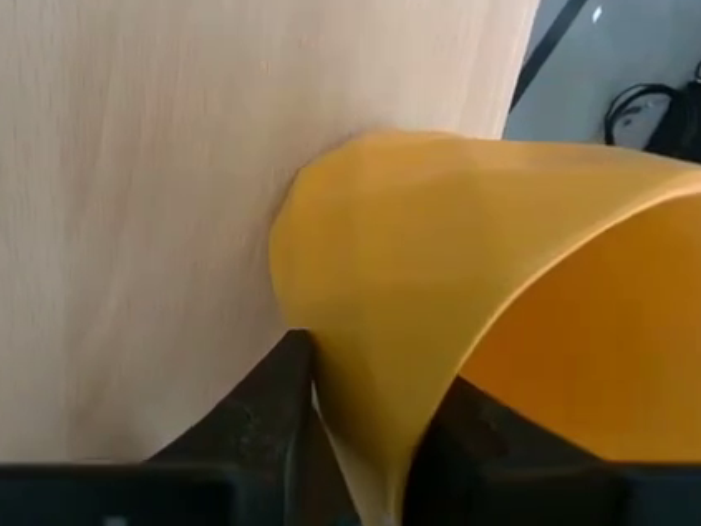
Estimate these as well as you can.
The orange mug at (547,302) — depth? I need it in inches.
Around 5.8 in
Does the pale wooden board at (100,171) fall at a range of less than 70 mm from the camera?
Nope
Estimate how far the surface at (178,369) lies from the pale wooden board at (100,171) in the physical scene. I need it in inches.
Around 2.6 in
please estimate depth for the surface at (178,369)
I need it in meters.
Around 0.160 m
